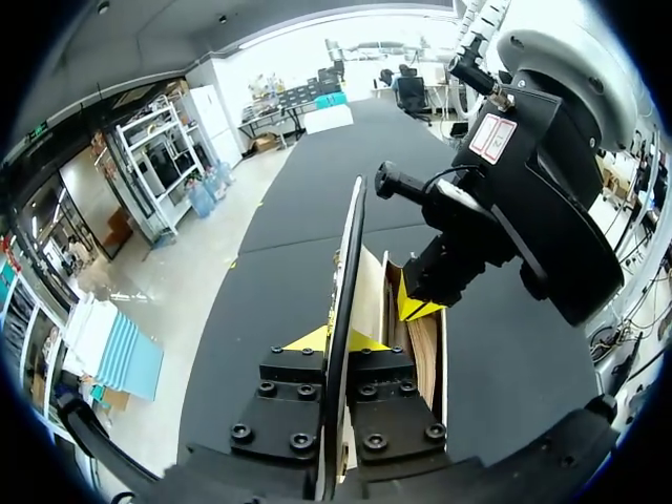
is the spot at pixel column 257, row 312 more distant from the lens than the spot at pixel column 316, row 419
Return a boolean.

True

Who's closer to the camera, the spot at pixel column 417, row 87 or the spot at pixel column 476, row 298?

The spot at pixel column 476, row 298

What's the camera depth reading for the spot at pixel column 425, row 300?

6.1 inches

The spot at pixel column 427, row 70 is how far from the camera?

134.2 inches

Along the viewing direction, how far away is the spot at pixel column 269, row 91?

169.9 inches

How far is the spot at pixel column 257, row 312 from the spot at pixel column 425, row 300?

12.7 inches

